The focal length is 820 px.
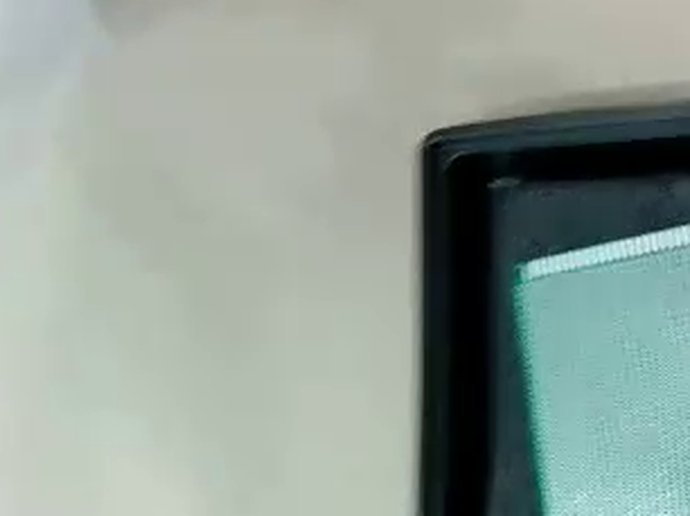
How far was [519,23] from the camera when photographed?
0.286 metres

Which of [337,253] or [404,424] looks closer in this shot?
[404,424]

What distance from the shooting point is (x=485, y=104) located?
0.292m

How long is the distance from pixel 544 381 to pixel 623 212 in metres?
0.062

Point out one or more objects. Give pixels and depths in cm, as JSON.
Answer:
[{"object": "tray", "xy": [449, 399], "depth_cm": 26.3}, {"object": "PCB", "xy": [655, 422], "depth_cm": 23.7}]

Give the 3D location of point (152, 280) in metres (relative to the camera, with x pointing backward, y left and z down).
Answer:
(-0.396, 0.096, 0.011)

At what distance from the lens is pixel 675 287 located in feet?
0.780

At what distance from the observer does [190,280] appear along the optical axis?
0.380 metres

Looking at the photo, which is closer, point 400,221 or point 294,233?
point 400,221

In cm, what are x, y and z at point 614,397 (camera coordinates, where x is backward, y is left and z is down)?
(-24.6, -8.6, 4.4)

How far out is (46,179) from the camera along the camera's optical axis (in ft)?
1.524

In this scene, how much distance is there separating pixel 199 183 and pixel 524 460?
7.96 inches

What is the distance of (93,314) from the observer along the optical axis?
426 mm

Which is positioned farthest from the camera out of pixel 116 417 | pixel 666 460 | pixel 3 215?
pixel 3 215

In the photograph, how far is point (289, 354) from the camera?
0.338 m

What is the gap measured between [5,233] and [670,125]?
1.346 feet

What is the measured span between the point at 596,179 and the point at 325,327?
12.7 cm

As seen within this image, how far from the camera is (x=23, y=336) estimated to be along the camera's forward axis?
0.467m
